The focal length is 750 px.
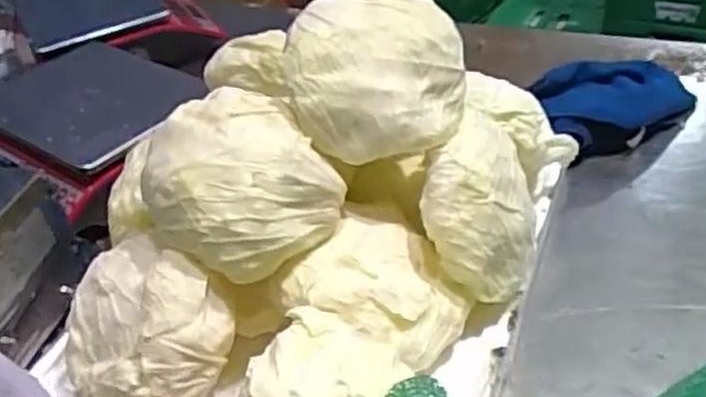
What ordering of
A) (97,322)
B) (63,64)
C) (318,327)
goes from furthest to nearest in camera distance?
(63,64) > (97,322) > (318,327)

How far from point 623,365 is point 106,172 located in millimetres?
597

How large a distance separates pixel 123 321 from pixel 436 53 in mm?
354

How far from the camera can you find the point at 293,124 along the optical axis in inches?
25.09

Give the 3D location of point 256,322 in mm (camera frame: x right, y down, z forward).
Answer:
(-90, 115, 700)

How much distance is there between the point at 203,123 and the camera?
62.9 centimetres

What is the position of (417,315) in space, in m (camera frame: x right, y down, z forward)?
(0.057, 0.102, 0.650)

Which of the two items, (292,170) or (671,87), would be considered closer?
(292,170)

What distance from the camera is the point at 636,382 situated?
0.669m

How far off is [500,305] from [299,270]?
199mm

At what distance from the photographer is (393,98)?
62.6cm

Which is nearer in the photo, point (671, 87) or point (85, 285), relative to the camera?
point (85, 285)

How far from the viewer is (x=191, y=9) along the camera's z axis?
131.1 cm

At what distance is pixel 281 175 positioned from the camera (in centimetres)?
61.1

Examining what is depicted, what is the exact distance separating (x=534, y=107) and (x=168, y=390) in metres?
0.462

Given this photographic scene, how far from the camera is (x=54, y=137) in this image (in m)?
0.916

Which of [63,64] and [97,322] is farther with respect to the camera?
[63,64]

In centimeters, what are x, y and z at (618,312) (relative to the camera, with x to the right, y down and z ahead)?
(26.5, 11.3, 74.1)

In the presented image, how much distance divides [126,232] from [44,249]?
14.6 cm

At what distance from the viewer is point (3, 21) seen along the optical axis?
4.820 ft

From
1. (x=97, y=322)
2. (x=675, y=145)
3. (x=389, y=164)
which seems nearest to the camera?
(x=97, y=322)

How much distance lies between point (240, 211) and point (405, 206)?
19.5 cm

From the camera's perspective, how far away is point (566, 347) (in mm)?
710
